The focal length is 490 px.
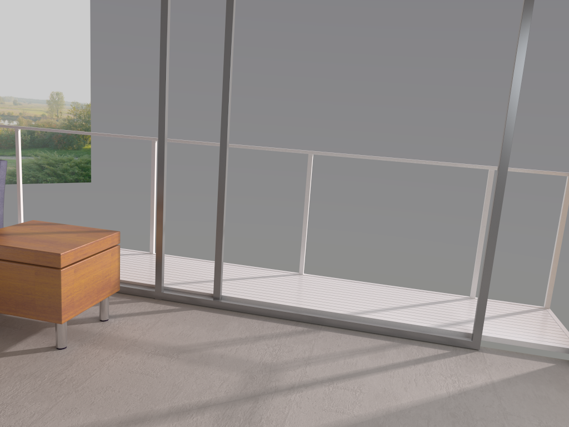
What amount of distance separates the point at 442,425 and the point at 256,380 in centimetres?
91

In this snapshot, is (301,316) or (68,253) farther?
(301,316)

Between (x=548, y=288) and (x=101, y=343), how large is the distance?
3.09m

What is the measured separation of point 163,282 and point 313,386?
4.78 feet

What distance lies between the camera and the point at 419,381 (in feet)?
8.63

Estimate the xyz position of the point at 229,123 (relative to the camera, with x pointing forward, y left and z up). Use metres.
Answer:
(3.21, 0.36, 0.59)

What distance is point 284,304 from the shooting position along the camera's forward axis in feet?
11.0

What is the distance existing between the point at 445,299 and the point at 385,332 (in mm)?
791

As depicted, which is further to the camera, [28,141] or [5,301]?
[28,141]

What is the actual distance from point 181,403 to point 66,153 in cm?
2246

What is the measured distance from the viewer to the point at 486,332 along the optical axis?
3.14m

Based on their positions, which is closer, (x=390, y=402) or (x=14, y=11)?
(x=390, y=402)

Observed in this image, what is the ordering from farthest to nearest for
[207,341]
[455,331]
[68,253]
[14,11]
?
[14,11], [455,331], [207,341], [68,253]

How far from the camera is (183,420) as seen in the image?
2155 millimetres

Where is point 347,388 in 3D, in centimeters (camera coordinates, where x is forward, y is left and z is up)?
(251, -32, -89)

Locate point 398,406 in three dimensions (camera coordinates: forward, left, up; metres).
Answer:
(2.38, -0.55, -0.93)

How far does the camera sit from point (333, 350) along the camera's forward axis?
291cm

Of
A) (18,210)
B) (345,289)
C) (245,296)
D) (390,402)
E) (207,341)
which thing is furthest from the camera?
(18,210)

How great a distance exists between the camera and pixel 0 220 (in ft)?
10.4

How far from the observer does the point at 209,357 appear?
272 centimetres

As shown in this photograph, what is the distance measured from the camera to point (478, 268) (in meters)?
3.71

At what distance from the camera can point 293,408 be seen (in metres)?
2.30

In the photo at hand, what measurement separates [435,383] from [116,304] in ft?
6.90
